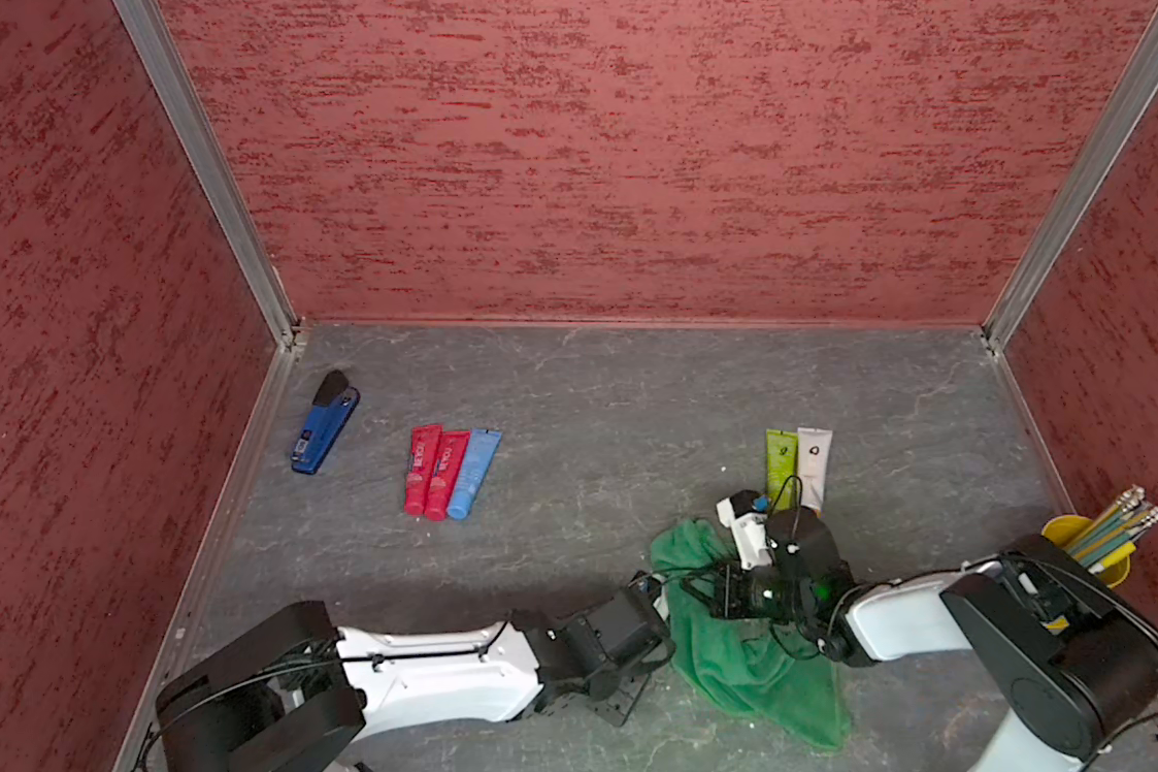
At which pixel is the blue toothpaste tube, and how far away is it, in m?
(481, 452), 1.061 m
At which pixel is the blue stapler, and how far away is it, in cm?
(336, 400), 112.2 cm
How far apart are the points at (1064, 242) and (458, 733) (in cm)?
107.1
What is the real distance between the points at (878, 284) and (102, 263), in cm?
105.6
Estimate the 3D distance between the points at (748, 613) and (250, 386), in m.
0.842
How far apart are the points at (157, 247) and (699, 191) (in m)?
0.710
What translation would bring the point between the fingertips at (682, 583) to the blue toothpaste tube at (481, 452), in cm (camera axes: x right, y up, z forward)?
-27.4, 15.6, 12.2
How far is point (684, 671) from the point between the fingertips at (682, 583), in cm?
11.0
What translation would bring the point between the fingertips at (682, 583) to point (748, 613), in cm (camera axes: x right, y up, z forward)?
6.6, -1.1, -9.1
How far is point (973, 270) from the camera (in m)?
1.184
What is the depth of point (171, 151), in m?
0.964
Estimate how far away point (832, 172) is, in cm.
103.5
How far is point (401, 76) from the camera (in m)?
0.930
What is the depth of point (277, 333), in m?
1.248
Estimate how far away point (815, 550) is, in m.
0.758
